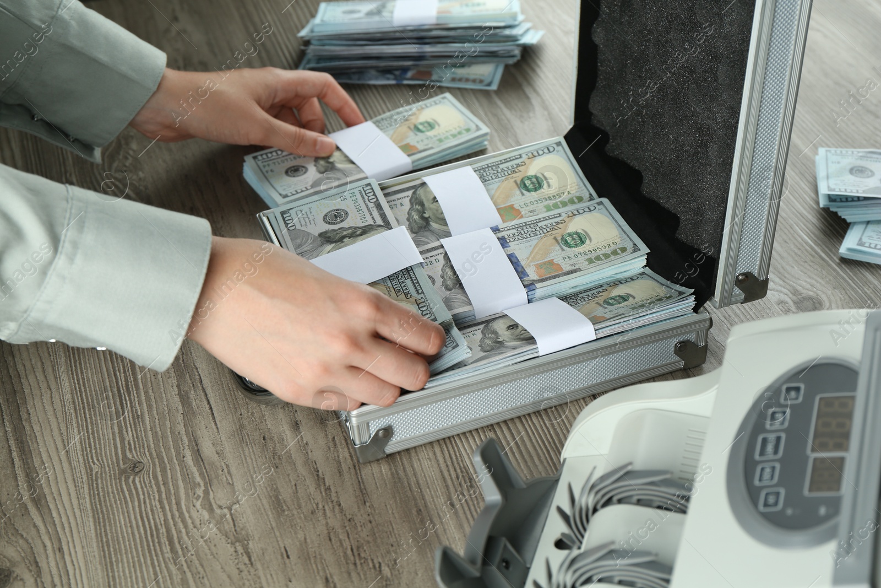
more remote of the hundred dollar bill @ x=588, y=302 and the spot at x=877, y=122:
the spot at x=877, y=122
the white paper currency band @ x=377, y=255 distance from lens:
62 cm
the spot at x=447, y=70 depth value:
83 cm
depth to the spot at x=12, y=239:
46 cm
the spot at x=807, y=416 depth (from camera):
40 cm
